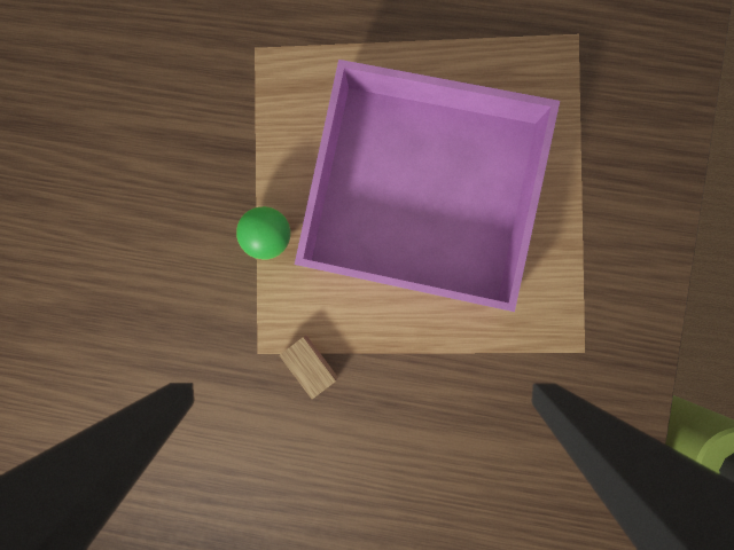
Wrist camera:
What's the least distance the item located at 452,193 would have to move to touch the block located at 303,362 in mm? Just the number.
70
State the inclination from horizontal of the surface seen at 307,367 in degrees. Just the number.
0
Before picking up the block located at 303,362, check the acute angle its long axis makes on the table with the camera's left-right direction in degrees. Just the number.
53
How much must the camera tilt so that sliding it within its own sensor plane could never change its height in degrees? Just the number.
3
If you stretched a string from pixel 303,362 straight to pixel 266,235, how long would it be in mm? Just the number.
133
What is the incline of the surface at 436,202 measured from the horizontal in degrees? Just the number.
0
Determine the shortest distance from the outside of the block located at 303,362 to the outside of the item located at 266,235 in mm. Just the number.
85
